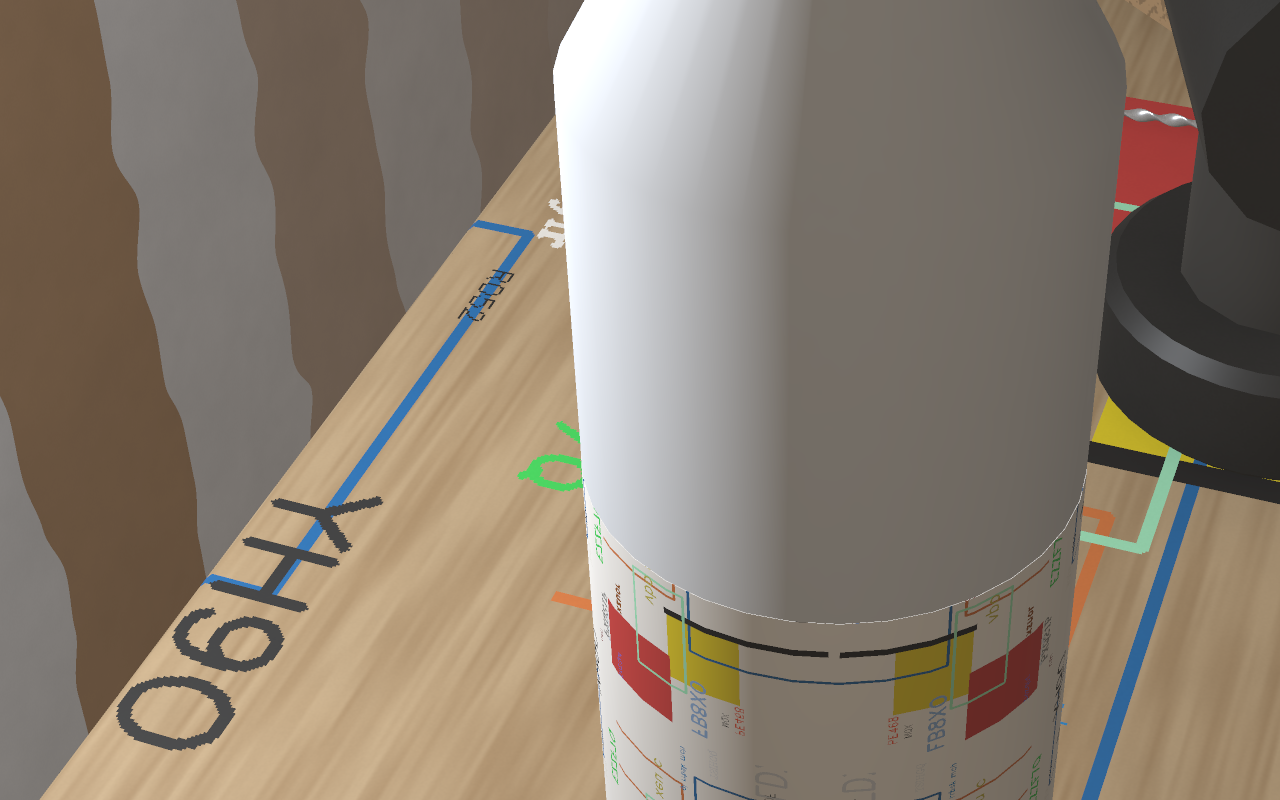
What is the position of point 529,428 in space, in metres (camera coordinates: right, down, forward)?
(-0.031, 0.008, 0.666)

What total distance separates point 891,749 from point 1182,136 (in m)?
0.405

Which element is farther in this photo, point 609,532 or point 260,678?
point 260,678

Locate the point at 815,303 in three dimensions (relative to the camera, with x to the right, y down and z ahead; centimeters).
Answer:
(2.5, -1.4, 34.6)

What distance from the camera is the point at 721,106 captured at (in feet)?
1.109

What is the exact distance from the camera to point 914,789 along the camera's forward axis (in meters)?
0.415

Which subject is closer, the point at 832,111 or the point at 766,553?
the point at 832,111

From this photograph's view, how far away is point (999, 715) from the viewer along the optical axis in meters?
0.414

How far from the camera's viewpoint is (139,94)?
1.088 metres

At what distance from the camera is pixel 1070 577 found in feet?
1.368

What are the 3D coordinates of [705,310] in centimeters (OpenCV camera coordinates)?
(1.0, -1.3, 35.3)

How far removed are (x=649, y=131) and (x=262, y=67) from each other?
0.875 meters

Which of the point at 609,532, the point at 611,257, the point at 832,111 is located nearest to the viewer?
the point at 832,111

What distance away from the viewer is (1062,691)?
443 millimetres

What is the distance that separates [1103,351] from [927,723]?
27.4 centimetres

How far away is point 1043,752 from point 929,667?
0.053m

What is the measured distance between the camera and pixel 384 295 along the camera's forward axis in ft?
4.534

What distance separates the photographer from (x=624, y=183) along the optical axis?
1.147 feet

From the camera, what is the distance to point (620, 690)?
430 mm

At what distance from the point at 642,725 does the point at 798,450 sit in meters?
0.084

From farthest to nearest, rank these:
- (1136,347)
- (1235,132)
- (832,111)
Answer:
(1136,347) → (1235,132) → (832,111)

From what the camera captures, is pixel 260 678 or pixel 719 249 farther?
pixel 260 678

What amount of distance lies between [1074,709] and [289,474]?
22.1 cm
